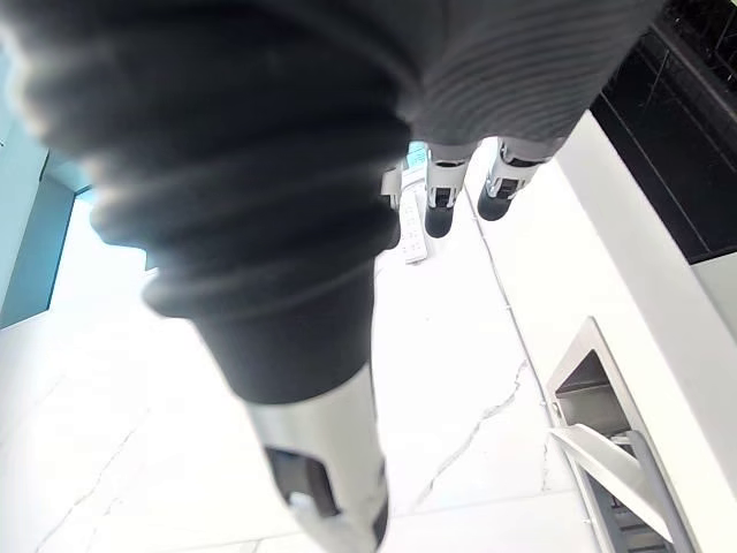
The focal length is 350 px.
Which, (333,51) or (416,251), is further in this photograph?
(416,251)

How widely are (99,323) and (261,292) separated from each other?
4.229ft

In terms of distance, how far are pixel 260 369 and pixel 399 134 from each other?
0.047 meters

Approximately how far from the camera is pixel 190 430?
85.1 cm

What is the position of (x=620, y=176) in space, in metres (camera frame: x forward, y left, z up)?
(0.249, -0.188, 0.082)

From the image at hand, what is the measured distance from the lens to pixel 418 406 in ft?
2.371

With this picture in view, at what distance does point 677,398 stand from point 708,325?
0.053 meters

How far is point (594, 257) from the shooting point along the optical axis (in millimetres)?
230

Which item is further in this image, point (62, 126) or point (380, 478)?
point (380, 478)

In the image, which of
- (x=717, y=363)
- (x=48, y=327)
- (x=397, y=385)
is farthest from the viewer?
(x=48, y=327)

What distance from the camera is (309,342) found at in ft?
0.200

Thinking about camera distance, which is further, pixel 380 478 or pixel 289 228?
pixel 380 478

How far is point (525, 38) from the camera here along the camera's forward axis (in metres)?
0.061

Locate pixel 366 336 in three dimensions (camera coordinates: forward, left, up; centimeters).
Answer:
(6.9, -0.2, -0.9)

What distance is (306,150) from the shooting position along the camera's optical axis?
0.163ft

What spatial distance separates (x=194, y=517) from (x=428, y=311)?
69.8 cm

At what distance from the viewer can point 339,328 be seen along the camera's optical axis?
0.204ft

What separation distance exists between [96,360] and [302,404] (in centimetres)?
124.2

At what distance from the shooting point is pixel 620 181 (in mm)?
248

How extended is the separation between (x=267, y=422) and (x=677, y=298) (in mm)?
261

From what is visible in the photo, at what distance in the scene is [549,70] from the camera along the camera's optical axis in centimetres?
7.0

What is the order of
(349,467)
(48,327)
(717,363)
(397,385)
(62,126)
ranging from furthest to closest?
(48,327)
(397,385)
(717,363)
(349,467)
(62,126)

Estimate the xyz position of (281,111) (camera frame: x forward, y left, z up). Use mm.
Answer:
(47, 10, 24)
